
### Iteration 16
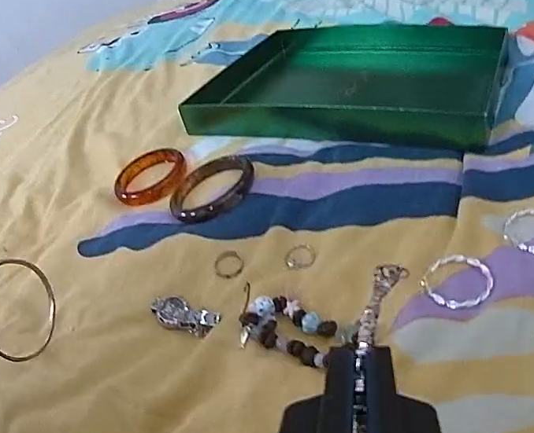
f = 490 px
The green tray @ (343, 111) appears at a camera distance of three hundred ninety millimetres.
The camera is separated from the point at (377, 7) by six hundred seventy-nine millimetres.

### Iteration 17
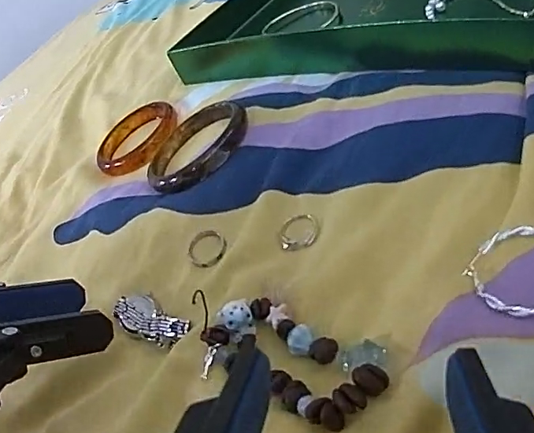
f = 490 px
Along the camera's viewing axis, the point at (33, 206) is three hundred ninety-two millimetres out.
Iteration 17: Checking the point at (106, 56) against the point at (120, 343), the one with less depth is the point at (120, 343).
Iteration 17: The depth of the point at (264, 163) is two hundred sixty-eight millimetres.
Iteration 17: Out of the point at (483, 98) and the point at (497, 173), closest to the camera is the point at (497, 173).
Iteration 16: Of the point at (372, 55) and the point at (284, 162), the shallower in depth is the point at (284, 162).
